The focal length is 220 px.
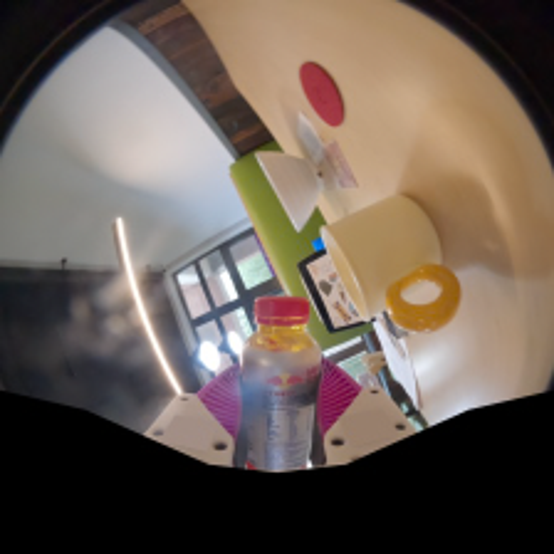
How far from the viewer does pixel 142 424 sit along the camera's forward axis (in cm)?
168.4

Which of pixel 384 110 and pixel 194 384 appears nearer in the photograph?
pixel 384 110

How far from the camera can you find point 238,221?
10.024 ft

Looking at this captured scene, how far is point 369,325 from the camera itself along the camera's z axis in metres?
1.13

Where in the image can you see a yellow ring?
[424,295]

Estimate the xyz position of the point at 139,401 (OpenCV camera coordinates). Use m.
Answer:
(-1.684, 1.532, 1.852)

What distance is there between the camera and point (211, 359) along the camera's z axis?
198.9 cm

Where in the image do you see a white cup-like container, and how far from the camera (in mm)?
[389,238], 134 mm

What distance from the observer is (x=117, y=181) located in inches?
45.91

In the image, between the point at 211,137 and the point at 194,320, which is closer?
the point at 211,137

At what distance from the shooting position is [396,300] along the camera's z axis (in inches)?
4.74

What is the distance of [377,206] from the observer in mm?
153

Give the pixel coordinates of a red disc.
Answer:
(320, 92)

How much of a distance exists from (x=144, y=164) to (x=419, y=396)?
190.2 cm

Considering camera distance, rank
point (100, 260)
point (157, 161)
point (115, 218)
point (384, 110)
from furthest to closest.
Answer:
point (100, 260)
point (115, 218)
point (157, 161)
point (384, 110)

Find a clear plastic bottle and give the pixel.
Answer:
[280, 392]

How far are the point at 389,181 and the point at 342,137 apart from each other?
88 millimetres

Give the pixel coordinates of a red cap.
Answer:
(285, 312)

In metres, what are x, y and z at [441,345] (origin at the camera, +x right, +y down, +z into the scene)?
(0.198, 0.084, 0.194)

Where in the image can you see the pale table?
[471,149]

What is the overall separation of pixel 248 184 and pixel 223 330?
8.451ft

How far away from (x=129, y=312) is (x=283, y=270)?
233.7 centimetres

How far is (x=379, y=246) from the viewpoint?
5.32 inches
